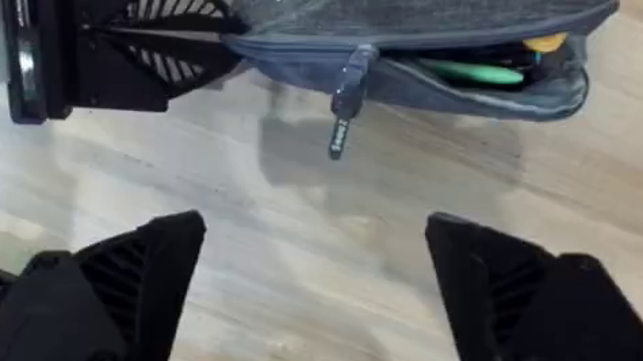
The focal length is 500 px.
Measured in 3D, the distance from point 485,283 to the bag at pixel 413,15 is 19 cm.
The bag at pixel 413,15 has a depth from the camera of 28 cm.
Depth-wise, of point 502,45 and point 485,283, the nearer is point 485,283.
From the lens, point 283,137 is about 39 cm away.
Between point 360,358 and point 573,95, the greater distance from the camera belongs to point 360,358.
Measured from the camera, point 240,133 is 39 cm away.
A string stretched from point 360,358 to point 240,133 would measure 23 cm.
